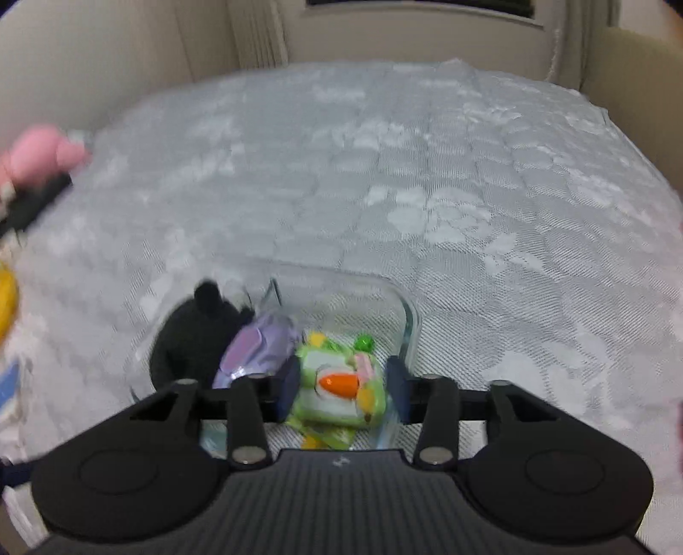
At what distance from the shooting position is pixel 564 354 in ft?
0.682

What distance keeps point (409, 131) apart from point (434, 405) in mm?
494

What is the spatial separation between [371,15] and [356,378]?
1.973 meters

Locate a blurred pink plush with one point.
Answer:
[39, 153]

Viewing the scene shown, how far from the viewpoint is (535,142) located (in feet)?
1.413

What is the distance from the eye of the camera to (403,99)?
583mm

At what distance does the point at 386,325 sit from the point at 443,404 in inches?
6.66

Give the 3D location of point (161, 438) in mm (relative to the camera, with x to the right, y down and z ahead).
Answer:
(-39, 33, 55)

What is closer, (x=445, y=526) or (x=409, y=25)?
(x=445, y=526)

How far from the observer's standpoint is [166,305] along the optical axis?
0.288 meters

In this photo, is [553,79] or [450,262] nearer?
[450,262]

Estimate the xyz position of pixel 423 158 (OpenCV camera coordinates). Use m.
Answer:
(0.114, -0.179, 0.406)

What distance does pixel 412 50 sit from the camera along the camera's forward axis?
1.411m

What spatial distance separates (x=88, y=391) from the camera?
228 millimetres

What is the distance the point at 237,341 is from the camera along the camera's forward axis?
0.185 meters

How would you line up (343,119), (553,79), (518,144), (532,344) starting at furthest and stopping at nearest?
(553,79) > (343,119) > (518,144) > (532,344)

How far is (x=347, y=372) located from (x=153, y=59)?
176.0cm

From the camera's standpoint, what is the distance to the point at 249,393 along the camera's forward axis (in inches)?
3.32
